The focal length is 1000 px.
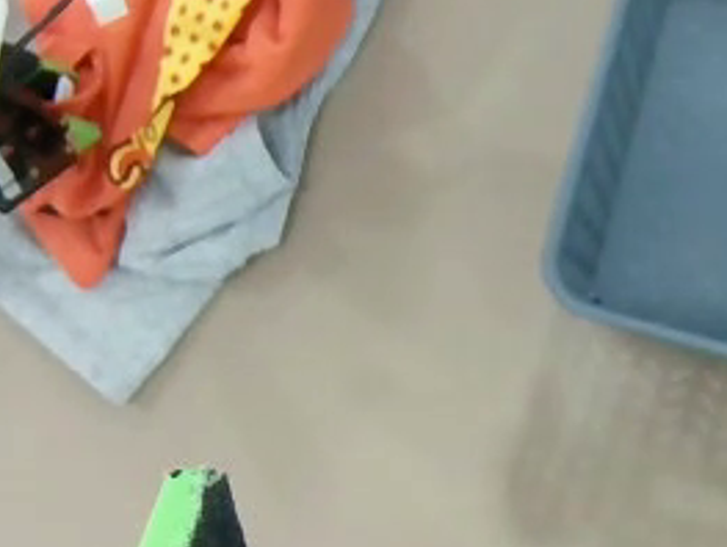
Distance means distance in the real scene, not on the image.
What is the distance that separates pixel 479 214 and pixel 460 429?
117mm

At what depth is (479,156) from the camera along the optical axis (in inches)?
21.59

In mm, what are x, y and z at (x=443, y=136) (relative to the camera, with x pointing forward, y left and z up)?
(555, -44, 76)

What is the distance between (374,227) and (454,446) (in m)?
0.128

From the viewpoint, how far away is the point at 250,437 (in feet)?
1.858

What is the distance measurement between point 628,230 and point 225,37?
9.50 inches

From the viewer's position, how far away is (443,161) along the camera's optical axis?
21.79 inches

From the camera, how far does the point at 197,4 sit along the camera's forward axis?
537 millimetres

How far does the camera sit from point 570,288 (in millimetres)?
429

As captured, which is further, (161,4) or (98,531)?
(98,531)

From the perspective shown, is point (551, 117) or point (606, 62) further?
point (551, 117)

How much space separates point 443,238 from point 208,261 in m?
0.132

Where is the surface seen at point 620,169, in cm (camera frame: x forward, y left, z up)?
(51.3, -13.4, 5.4)

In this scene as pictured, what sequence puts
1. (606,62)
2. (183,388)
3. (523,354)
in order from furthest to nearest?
(183,388)
(523,354)
(606,62)

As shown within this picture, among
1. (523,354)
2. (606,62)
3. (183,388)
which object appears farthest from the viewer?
(183,388)

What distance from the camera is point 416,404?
0.541 meters

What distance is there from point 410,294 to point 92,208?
186mm

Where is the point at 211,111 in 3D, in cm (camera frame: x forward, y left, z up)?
(55.2, 8.6, 8.8)

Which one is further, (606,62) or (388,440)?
(388,440)

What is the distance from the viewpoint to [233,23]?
53.5 cm

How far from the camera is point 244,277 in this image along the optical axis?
0.579 meters

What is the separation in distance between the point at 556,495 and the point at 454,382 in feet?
0.267

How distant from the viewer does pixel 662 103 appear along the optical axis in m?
0.518
